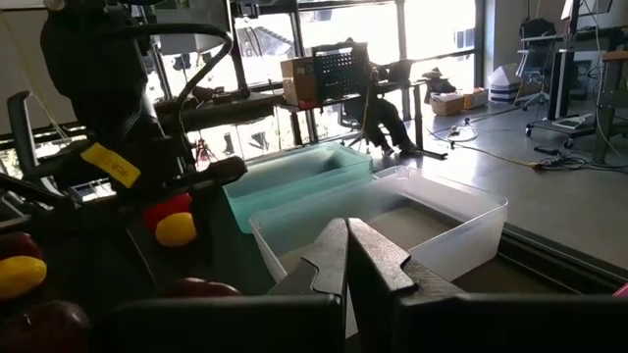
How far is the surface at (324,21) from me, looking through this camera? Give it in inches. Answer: approx. 157.6 in
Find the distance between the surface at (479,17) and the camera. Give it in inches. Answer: approx. 193.6 in
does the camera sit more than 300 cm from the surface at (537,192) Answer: no
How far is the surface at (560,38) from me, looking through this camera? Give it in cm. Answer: approx. 314.7 cm
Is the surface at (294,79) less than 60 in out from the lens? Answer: no
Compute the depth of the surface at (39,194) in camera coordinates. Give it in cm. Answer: approx. 59.6 cm
